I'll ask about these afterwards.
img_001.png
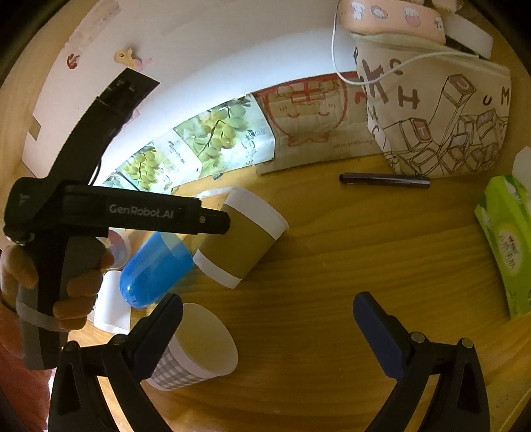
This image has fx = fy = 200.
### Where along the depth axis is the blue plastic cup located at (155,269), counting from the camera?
0.208 m

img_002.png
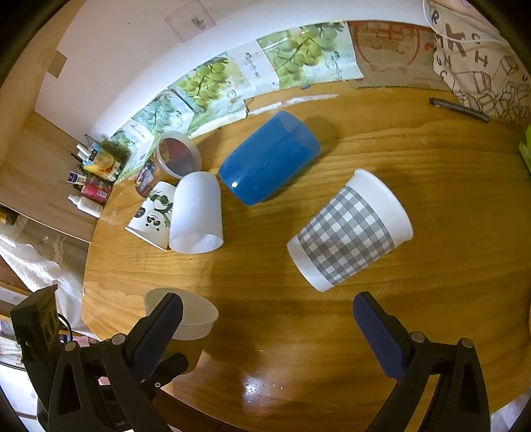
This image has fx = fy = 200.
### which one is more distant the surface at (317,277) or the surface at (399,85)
The surface at (399,85)

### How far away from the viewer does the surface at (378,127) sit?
0.210 m

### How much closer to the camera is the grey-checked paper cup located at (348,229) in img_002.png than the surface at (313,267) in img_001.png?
0.064 m

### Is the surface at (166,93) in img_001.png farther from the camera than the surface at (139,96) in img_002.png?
No

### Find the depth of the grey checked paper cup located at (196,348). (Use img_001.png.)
0.133 m

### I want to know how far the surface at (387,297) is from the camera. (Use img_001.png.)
0.153 m

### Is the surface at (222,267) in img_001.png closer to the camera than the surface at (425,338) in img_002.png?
No

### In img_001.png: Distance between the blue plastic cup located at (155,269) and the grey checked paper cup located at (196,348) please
0.115 m

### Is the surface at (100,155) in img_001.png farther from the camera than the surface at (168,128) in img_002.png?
No

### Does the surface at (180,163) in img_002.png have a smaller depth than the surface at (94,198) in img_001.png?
No

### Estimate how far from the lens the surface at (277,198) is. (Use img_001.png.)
0.262 m

